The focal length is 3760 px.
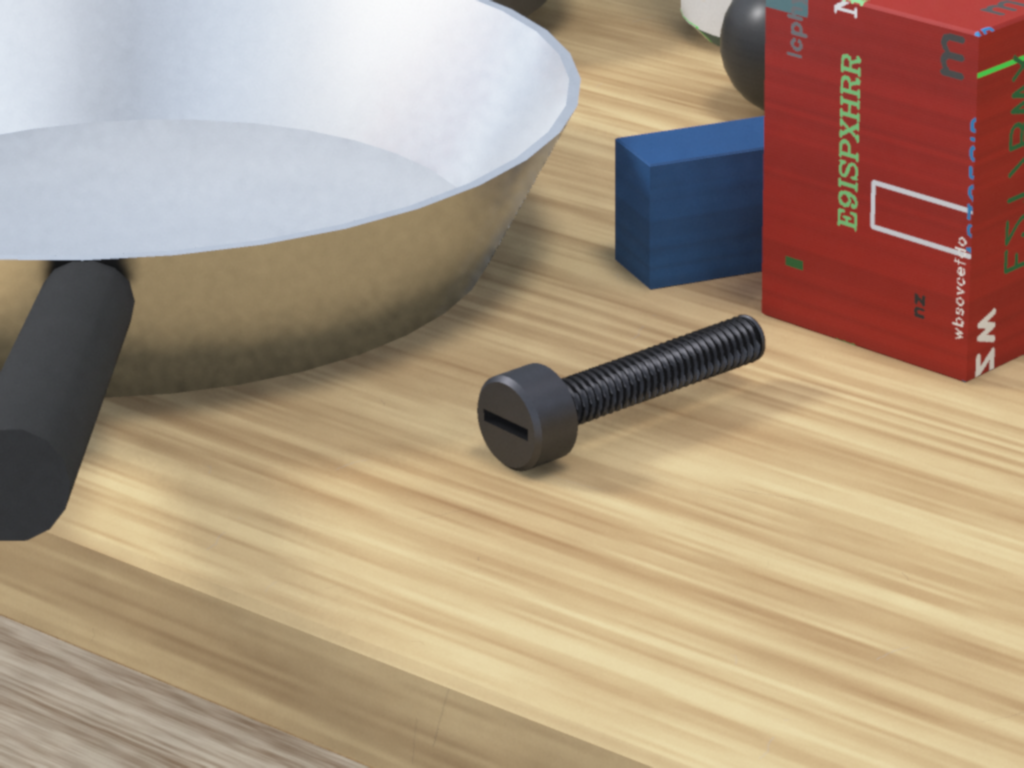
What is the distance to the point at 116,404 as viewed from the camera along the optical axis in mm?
898

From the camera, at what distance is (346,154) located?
1.044 m

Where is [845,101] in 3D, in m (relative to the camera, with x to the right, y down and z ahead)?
(0.080, -0.068, 0.901)

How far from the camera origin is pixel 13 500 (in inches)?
27.66

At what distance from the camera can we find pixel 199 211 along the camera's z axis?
1.004 m

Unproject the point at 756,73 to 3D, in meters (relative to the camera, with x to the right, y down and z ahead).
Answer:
(0.069, -0.088, 1.059)

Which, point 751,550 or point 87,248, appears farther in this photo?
point 87,248

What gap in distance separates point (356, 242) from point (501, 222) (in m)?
0.066

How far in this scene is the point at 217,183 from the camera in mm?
1024

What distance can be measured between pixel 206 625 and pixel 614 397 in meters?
0.117

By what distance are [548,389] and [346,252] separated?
0.067m

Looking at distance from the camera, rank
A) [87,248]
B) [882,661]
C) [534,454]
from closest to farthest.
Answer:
[882,661]
[534,454]
[87,248]

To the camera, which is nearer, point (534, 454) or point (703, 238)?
point (534, 454)

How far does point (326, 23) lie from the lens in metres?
1.065

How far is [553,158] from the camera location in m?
1.050

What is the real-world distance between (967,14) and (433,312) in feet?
0.511

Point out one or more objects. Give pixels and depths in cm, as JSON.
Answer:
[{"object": "bolt", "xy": [554, 408], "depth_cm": 85.0}]

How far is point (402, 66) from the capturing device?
1.049 meters
